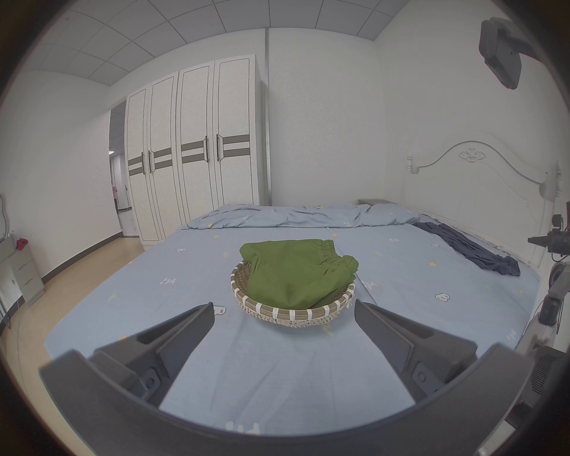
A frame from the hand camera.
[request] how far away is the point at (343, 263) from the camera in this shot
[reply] 30.0 centimeters
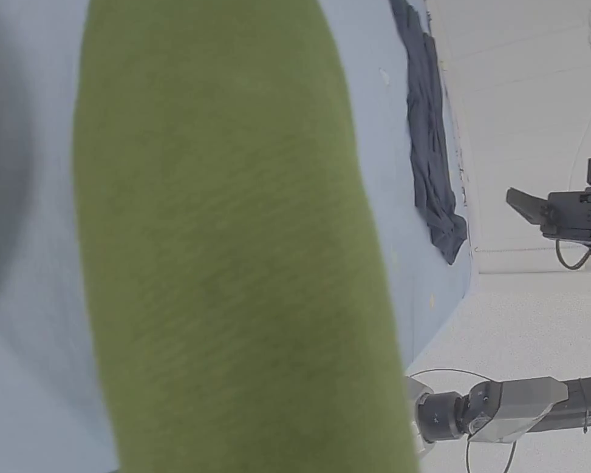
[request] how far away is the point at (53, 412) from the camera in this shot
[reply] 15.6 centimeters
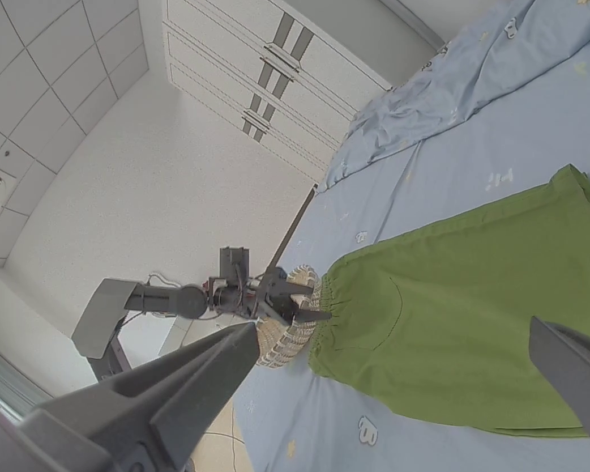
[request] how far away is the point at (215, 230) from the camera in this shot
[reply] 376.5 centimeters
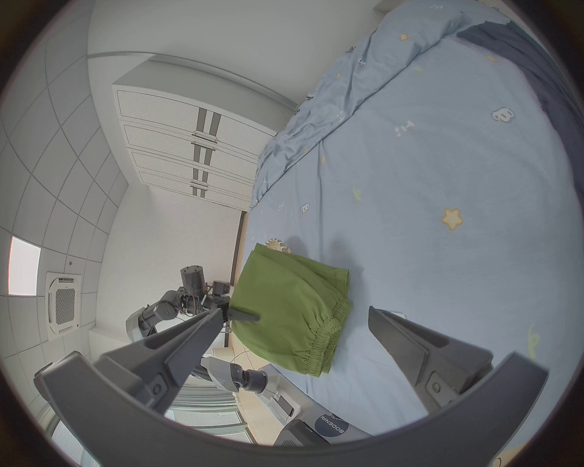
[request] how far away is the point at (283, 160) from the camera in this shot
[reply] 80.0 centimeters
